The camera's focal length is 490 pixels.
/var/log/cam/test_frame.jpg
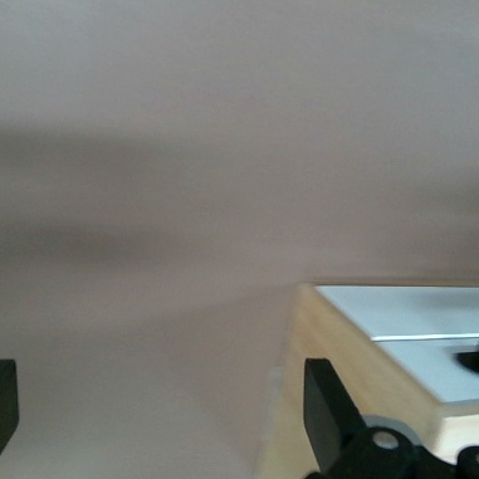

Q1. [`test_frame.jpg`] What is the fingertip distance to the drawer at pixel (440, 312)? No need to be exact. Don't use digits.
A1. Forty-two centimetres

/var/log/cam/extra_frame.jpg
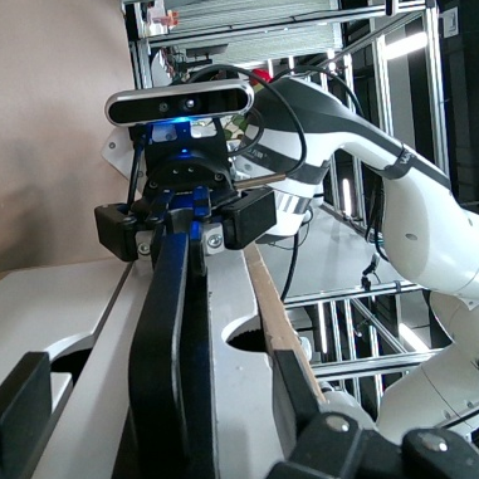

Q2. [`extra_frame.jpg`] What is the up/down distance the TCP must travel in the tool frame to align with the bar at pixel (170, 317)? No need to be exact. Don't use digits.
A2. Up: two centimetres

